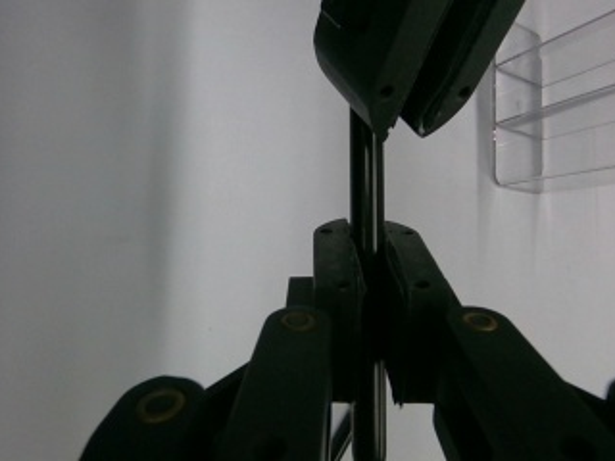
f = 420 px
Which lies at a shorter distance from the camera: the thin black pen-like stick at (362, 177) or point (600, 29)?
the thin black pen-like stick at (362, 177)
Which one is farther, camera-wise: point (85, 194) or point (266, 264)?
point (266, 264)
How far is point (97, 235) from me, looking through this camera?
17 centimetres
